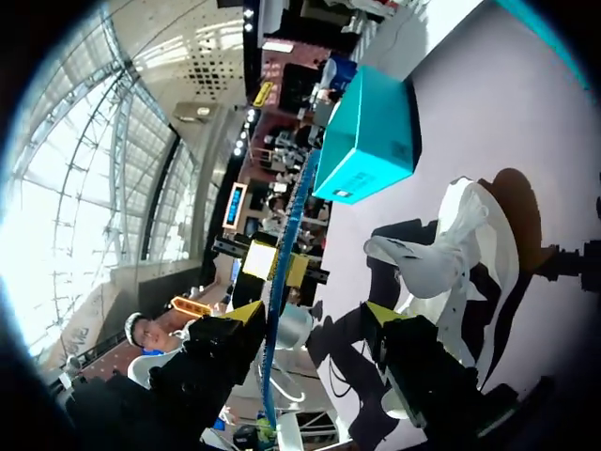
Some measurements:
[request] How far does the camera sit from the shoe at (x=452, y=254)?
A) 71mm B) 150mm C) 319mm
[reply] B
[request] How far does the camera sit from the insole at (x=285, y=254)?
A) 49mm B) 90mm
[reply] B
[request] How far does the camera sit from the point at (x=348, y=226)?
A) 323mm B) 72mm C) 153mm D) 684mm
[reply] D
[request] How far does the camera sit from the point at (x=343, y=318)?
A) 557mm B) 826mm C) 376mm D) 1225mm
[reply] A
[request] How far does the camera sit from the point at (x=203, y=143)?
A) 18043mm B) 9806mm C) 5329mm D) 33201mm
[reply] C
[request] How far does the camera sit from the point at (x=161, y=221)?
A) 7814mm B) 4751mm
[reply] B
